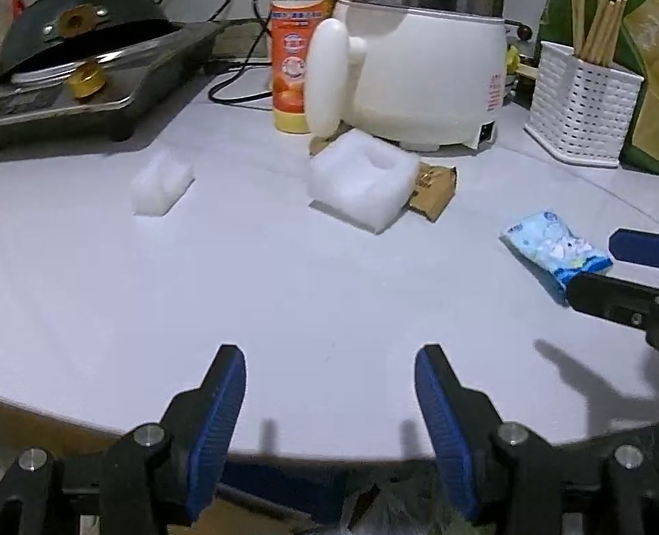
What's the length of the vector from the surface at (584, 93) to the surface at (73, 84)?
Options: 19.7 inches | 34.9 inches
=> 19.7 inches
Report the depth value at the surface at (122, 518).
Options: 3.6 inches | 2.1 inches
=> 2.1 inches
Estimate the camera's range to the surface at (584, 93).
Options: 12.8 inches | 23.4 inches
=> 12.8 inches
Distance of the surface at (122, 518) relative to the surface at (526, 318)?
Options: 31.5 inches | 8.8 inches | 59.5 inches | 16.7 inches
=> 8.8 inches
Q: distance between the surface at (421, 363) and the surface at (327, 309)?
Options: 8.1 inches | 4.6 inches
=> 4.6 inches
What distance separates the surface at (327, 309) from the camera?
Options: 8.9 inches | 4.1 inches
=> 8.9 inches
